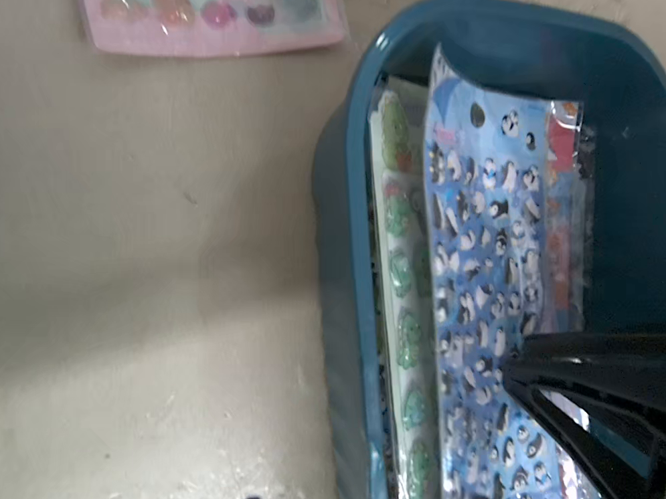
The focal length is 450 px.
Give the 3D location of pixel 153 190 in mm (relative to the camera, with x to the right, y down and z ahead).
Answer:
(-64, -20, 168)

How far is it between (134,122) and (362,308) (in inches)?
4.05

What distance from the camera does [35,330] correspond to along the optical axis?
0.155 meters

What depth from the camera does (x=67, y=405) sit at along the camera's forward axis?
0.157 meters

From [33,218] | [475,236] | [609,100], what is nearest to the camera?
[33,218]

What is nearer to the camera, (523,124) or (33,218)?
(33,218)

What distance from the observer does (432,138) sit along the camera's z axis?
16.3cm

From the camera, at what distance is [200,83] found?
17.5 centimetres

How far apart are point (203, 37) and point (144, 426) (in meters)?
0.135

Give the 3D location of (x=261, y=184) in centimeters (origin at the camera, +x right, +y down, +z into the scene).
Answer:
(-2.8, -2.4, 18.1)

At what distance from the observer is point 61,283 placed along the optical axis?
0.518 feet

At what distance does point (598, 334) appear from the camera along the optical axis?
6.55 inches

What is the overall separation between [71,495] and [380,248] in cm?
13.0

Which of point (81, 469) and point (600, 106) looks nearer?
point (81, 469)

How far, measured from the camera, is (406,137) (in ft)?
0.532

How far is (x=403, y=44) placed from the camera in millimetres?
148

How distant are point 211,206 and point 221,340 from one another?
0.048 meters
